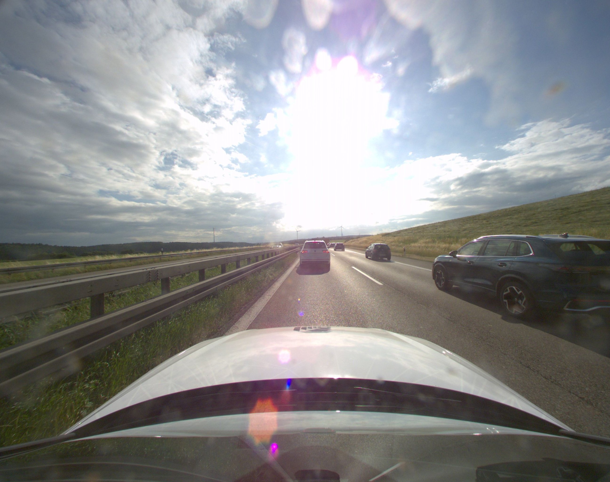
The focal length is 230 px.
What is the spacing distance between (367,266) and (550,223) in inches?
1523

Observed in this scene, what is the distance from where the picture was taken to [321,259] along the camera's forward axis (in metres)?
12.8

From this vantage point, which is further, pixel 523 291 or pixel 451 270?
pixel 451 270

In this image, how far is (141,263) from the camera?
21166 millimetres

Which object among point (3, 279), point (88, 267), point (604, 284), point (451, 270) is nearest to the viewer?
point (604, 284)

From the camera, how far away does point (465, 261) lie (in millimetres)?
5917

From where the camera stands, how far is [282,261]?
1363 cm

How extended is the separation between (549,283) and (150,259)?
27.8 metres

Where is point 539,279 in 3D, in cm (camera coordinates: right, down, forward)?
(400, 68, 395)

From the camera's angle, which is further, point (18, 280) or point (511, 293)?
point (18, 280)

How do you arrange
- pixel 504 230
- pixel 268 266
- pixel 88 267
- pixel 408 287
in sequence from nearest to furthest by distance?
pixel 408 287 → pixel 268 266 → pixel 88 267 → pixel 504 230

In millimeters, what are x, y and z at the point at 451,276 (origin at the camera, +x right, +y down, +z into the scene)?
(4140, 1055, 6649)

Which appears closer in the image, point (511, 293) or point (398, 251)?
point (511, 293)

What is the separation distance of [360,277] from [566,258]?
21.3 feet

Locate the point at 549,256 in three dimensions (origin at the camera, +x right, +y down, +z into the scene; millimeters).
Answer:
(4209, 285, 3993)

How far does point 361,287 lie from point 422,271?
5534mm

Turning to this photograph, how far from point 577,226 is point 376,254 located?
29450mm

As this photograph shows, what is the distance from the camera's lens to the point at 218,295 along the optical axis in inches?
213

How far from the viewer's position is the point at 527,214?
5298cm

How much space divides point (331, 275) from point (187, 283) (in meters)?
6.65

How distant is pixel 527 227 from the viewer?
3576 centimetres

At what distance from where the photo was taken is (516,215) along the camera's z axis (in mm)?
55415

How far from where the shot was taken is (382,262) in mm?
17497
